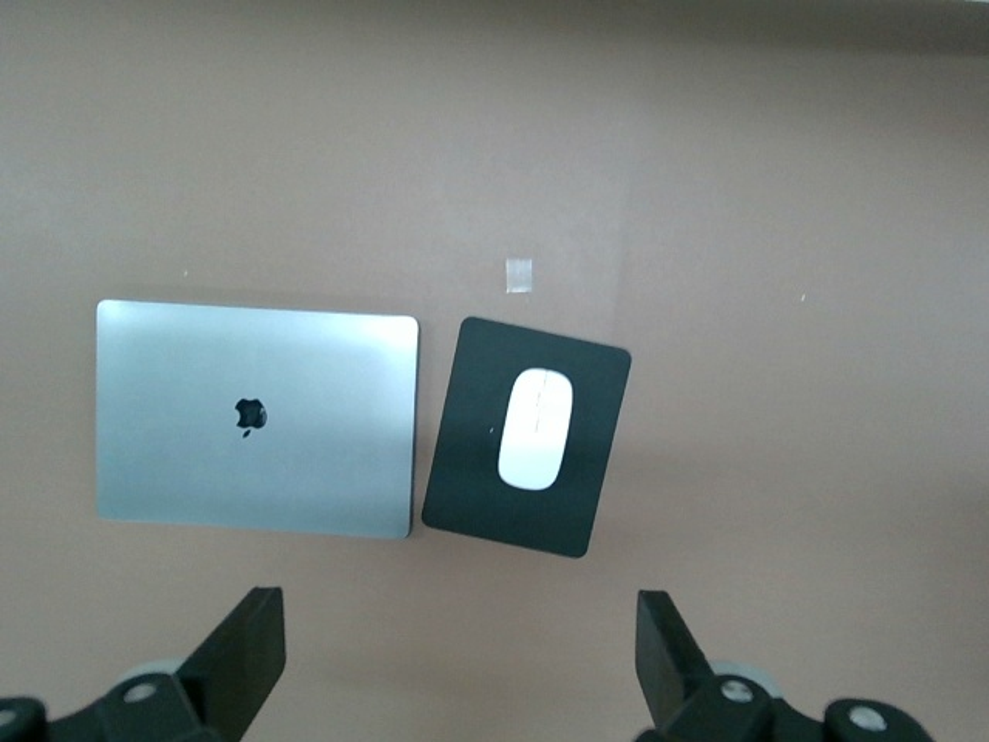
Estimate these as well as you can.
length of the silver laptop (cm) = 30.3
the white mouse estimated length (cm) = 11.6
breadth of the silver laptop (cm) = 21.0
